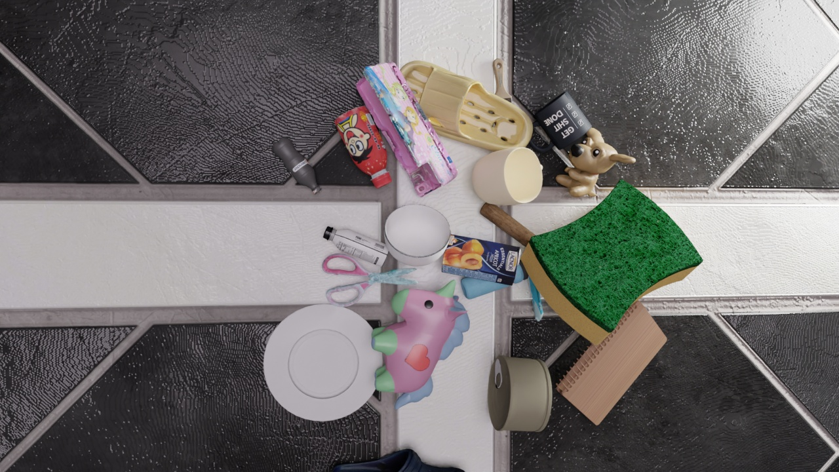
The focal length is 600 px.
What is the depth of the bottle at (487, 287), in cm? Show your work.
Edge pixels: (462, 290), (525, 275)
True span parallel to the image plane ≈ 11.6 cm
Apparent span = √((525 − 462)² + (290 − 275)²) = 65 px
Depth = focal length × true span / apparent span = 600 × 11.6 / 65 = 107.1 cm
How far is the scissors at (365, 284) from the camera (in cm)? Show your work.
Edge pixels: (322, 264), (416, 283)
True span parallel to the image plane ≈ 16.6 cm
Apparent span = √((416 − 322)² + (283 − 264)²) = 96 px
Depth = focal length × true span / apparent span = 600 × 16.6 / 96 = 103.8 cm
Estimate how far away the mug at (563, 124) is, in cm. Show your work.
Edge pixels: (548, 102), (578, 143)
True span parallel to the image plane ≈ 9.0 cm
Apparent span = √((578 − 548)² + (143 − 102)²) = 51 px
Depth = focal length × true span / apparent span = 600 × 9.0 / 51 = 105.9 cm
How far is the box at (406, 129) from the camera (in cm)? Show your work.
Edge pixels: (369, 65), (439, 186)
True span parallel to the image plane ≈ 23.4 cm
Apparent span = √((439 − 369)² + (186 − 65)²) = 140 px
Depth = focal length × true span / apparent span = 600 × 23.4 / 140 = 100.3 cm
